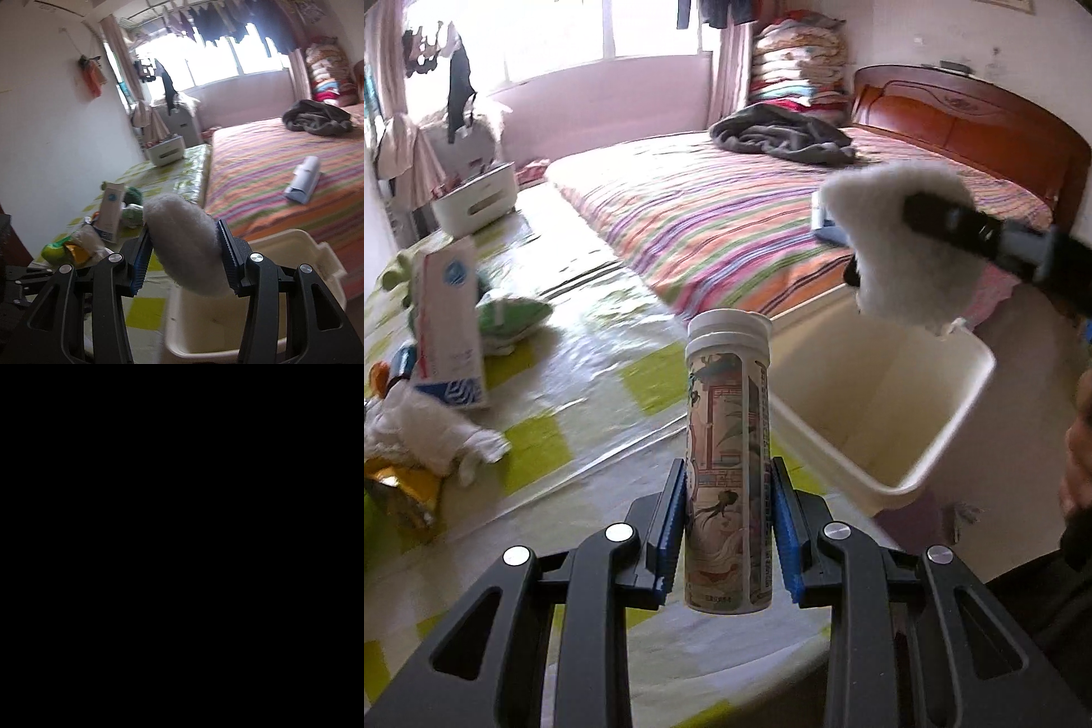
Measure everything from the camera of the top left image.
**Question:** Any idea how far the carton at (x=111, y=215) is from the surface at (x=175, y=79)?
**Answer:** Somewhere around 267.4 cm.

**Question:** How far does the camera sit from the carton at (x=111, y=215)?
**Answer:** It's about 37.4 cm away.

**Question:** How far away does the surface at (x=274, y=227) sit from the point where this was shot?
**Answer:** It's roughly 25.7 cm from the lens.

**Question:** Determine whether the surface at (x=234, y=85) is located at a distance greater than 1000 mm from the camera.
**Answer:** yes

